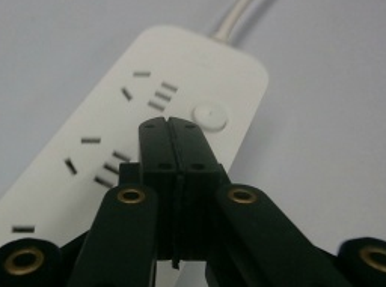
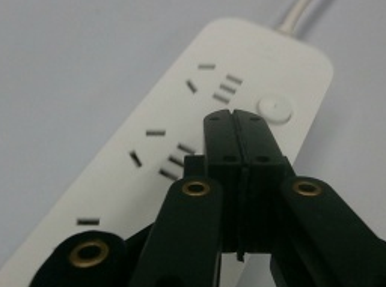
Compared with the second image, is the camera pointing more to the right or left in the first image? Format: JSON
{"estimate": "right"}
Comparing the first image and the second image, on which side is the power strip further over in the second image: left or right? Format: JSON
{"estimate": "right"}
